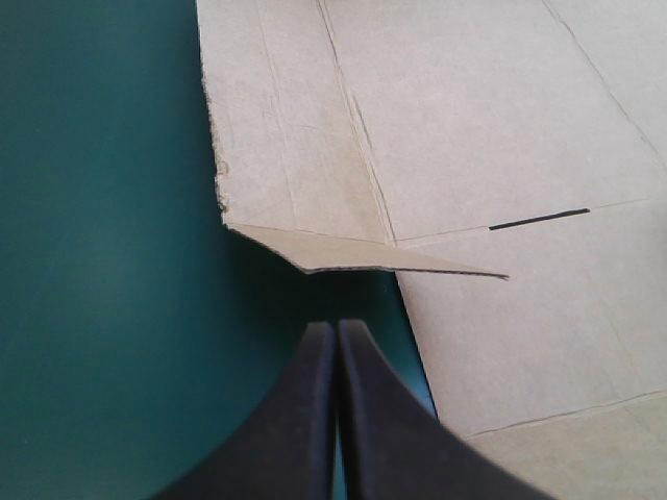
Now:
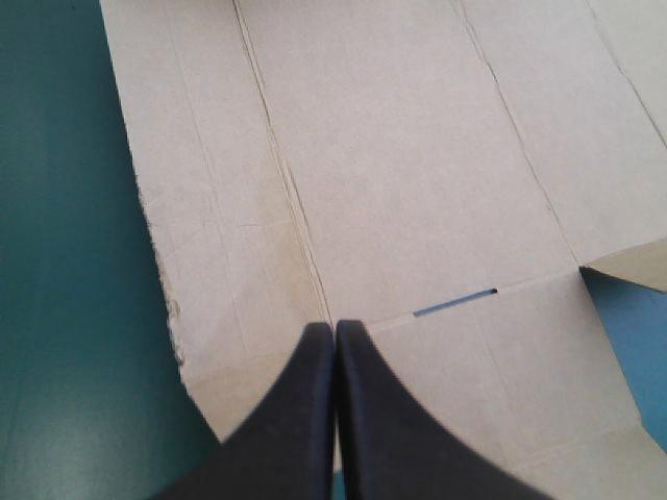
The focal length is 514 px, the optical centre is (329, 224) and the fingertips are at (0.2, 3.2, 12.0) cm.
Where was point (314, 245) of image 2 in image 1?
[376, 160]
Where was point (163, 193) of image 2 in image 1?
[226, 81]
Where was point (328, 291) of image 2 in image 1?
[390, 202]
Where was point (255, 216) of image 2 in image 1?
[315, 122]
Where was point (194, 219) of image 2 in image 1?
[253, 108]
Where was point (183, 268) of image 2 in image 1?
[238, 140]
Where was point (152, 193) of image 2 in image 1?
[216, 79]
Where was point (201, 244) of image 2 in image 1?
[258, 128]
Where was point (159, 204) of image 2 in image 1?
[221, 88]
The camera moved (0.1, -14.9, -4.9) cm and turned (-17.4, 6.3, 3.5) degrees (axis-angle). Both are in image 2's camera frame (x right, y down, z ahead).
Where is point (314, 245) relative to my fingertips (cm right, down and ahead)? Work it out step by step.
Same point in image 1: (376, 160)
Lens distortion: small
Corrected for the turn = (376, 160) rotated by (17.4, -6.3, -3.5) degrees = (311, -11)
Disparity in y = -11 - 245 = -256 px
Pixels from centre = -11 - 224 = -235 px
Depth = (focal length * move down - pixels from centre * move ahead) / disparity = (514 * (-14.9) - (-235) * (-4.9)) / (-256) = (-7658.6 - 1151.5) / (-256) = -8810.1 / (-256) = 34.4 cm
Right of the camera = (x - centre x) * depth / focal length = (314 - 329) * 34.4 / 514 = -1.0 cm
Down from the camera = (y - centre y) * depth / focal length = (245 - 224) * 34.4 / 514 = 1.4 cm
Offset = (right, down, depth) - fingertips = (-1.0, 1.4, 34.4) - (0.2, 3.2, 12.0) = (-1.2, -1.8, 22.4) cm
Is that point where the fingertips would close? no
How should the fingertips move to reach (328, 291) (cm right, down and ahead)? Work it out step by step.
Same point in image 1: (390, 202)
Lens distortion: small
Corrected for the turn = (390, 202) rotated by (17.4, -6.3, -3.5) degrees = (328, 37)
Disparity in y = 37 - 291 = -254 px
Pixels from centre = 37 - 224 = -187 px
Depth = (focal length * move down - pixels from centre * move ahead) / disparity = (514 * (-14.9) - (-187) * (-4.9)) / (-254) = (-7658.6 - 916.3) / (-254) = -8574.9 / (-254) = 33.8 cm
Right of the camera = (x - centre x) * depth / focal length = (328 - 329) * 33.8 / 514 = -0.1 cm
Down from the camera = (y - centre y) * depth / focal length = (291 - 224) * 33.8 / 514 = 4.4 cm
Offset = (right, down, depth) - fingertips = (-0.1, 4.4, 33.8) - (0.2, 3.2, 12.0) = (-0.3, 1.2, 21.8) cm
Is that point where the fingertips would close? no
